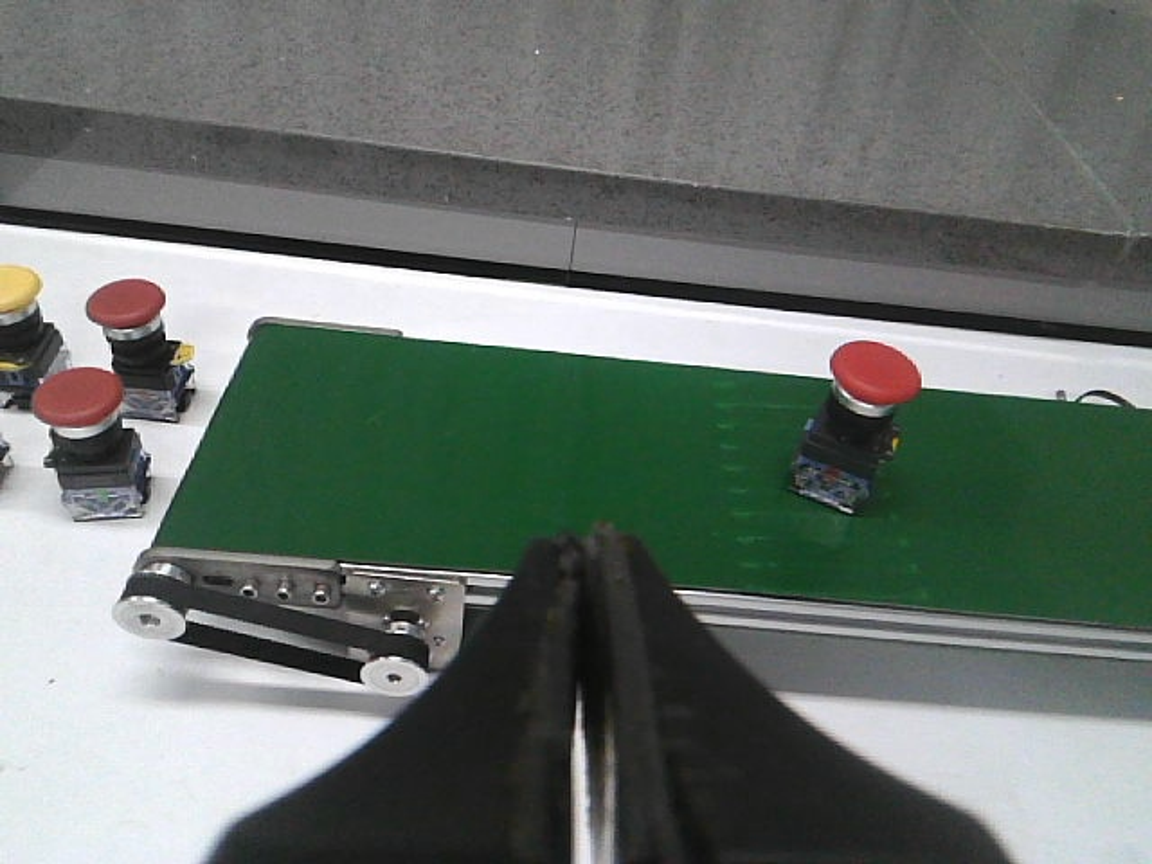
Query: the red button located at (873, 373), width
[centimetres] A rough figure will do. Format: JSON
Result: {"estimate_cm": 4}
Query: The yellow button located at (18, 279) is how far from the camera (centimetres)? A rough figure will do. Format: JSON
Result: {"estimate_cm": 46}
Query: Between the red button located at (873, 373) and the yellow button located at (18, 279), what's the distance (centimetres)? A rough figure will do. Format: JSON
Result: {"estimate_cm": 43}
